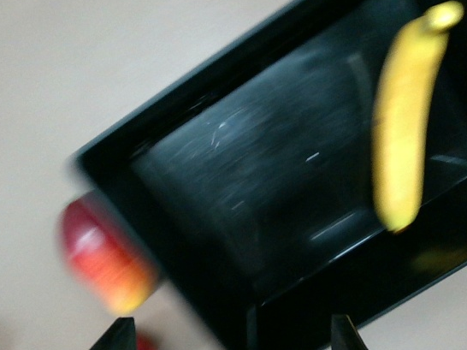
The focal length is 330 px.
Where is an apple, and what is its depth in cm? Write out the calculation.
Pixel: (101, 256)
Edge pixels: (63, 211), (142, 302)
Apparent size = sqrt((142 - 63)^2 + (302 - 211)^2) = 121 px
Physical size ≈ 11.3 cm
Depth = focal length * physical size / apparent size = 330 * 11.3 / 121 = 30.8 cm
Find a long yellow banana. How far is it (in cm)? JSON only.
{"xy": [418, 48], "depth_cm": 26.7}
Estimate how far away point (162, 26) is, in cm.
29.9
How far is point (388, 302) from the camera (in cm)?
27.4
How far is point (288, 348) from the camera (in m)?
0.295
